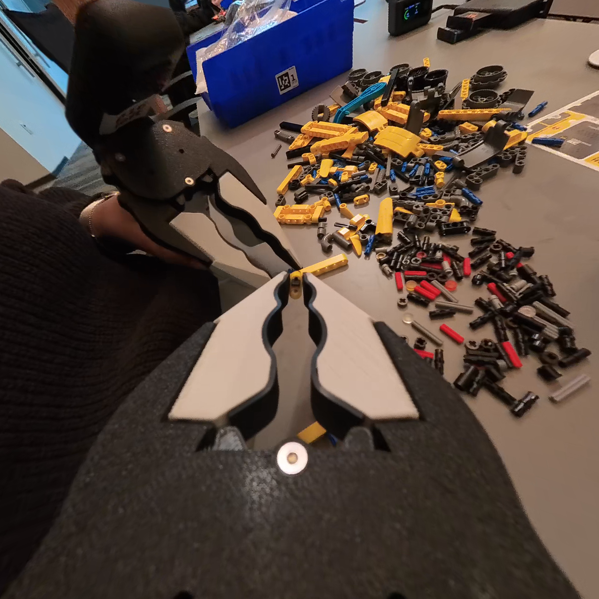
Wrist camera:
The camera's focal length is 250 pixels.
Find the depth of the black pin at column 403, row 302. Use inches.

7.6 in.

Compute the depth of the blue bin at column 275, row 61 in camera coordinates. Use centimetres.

43.1 cm.

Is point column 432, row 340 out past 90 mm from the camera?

Yes.

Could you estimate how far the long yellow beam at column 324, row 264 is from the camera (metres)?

0.227 m.

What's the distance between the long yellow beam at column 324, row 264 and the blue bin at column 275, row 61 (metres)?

0.432 m.

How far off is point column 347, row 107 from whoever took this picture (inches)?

14.1 in.

